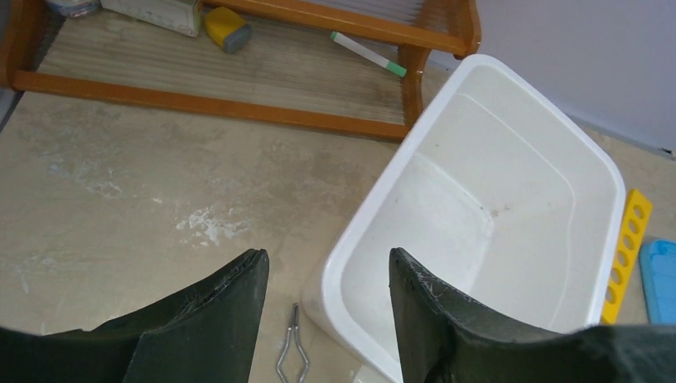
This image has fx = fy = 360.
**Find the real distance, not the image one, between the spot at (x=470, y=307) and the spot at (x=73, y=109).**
about 46.6cm

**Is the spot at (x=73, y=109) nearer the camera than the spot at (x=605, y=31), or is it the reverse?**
the spot at (x=73, y=109)

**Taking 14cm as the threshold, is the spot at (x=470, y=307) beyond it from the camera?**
nope

